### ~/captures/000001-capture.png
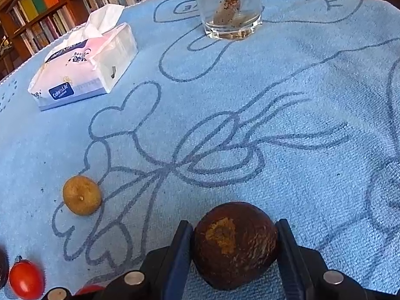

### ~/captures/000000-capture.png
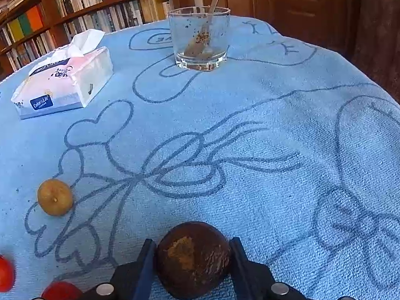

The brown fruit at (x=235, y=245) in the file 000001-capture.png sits 10cm from the camera.
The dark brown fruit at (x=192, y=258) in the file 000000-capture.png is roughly 4cm across.
